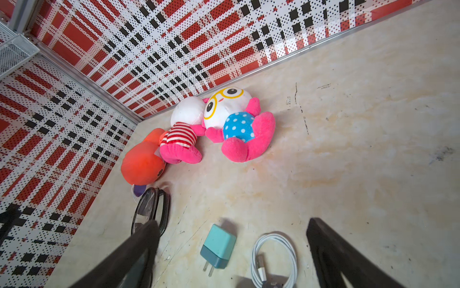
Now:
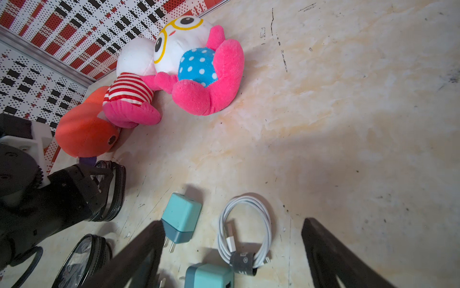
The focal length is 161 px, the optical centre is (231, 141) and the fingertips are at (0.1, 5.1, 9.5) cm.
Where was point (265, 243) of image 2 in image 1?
[292, 276]
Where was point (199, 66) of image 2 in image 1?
[241, 127]
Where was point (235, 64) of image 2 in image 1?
[269, 128]
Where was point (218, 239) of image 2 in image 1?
[251, 268]
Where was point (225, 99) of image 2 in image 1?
[258, 152]
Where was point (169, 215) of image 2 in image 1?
[210, 243]
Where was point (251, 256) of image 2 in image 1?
[280, 285]
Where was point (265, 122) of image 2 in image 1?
[291, 173]
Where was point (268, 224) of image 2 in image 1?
[294, 260]
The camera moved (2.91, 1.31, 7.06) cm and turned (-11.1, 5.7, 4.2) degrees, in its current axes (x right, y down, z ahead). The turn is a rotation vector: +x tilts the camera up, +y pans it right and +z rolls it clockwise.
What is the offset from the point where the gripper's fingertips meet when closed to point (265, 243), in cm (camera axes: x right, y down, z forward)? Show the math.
Match in image 1: (292, 276)
Lens distortion: small, but non-square pixels can throw off triangulation
Depth by eye ≈ 16.0 cm
Right of the camera ≈ 3.4 cm
Down from the camera ≈ 9.4 cm
From the fingertips = (right, down, depth) − fingertips = (3.4, 9.4, 16.0) − (0.1, 5.1, 9.5) = (3.3, 4.3, 6.5) cm
Between the fingers? no
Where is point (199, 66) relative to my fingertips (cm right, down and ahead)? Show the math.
Match in image 1: (241, 127)
Lens distortion: small, but non-square pixels can throw off triangulation
Depth by eye ≈ 22.6 cm
Right of the camera ≈ -4.5 cm
Down from the camera ≈ -9.8 cm
From the fingertips = (right, down, depth) − fingertips = (-4.5, -9.8, 22.6) − (0.1, 5.1, 9.5) = (-4.6, -14.9, 13.1) cm
Between the fingers? no
